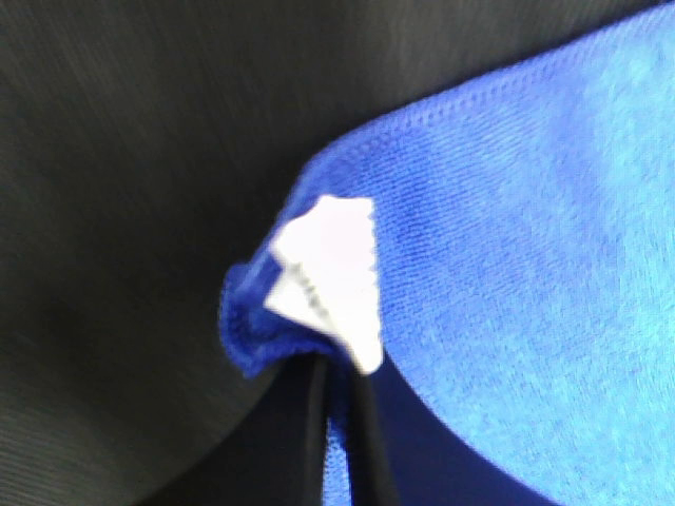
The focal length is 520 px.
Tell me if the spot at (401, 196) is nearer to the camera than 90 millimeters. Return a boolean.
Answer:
false
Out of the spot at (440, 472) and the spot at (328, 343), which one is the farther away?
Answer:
the spot at (328, 343)
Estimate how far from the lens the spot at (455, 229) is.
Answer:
I'd estimate 136 millimeters.
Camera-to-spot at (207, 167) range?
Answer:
128 millimeters, roughly.
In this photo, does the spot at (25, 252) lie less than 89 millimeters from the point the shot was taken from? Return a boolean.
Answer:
false
